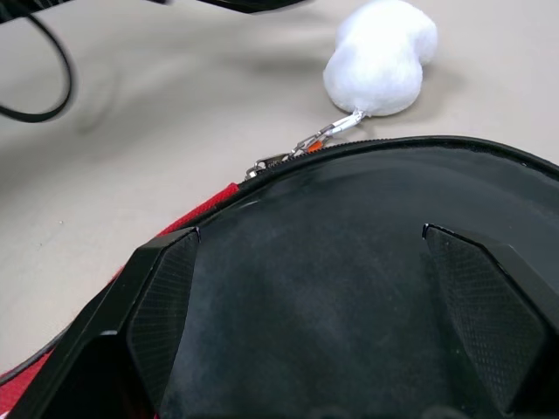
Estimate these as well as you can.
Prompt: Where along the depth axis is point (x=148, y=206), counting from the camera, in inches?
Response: Around 7.2in.

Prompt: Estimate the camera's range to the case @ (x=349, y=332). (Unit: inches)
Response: Approximately 4.1in.

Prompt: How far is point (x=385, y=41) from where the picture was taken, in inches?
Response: Depth: 7.0in.

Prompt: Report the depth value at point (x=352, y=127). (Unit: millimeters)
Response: 195mm or so.

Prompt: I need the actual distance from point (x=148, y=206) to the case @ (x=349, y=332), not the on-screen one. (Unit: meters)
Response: That's roughly 0.127m.

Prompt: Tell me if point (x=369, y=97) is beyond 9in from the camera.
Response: No.

